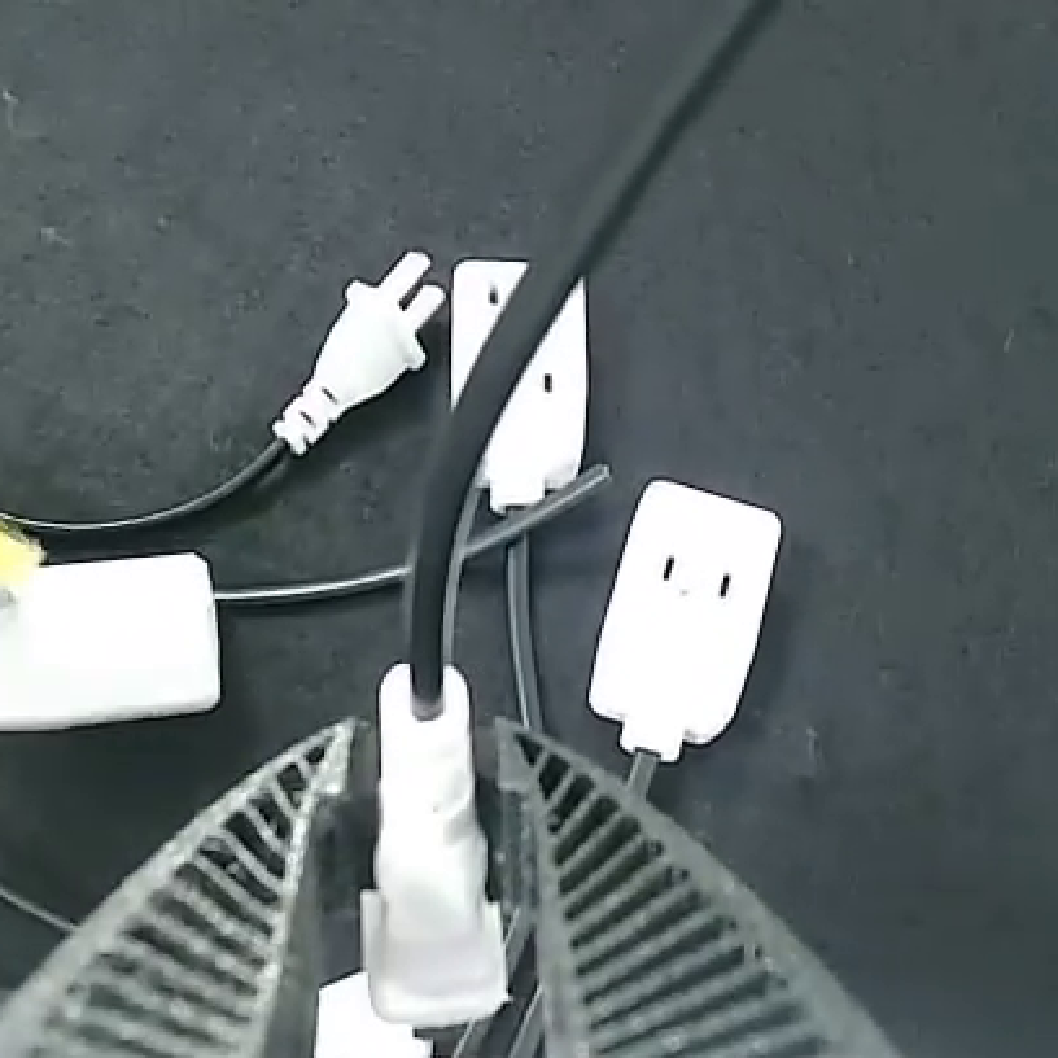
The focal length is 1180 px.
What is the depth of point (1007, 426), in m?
0.277
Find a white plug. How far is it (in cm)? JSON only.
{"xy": [374, 348], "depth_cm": 26.3}
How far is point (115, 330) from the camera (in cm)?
27.8
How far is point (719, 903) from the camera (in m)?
0.100
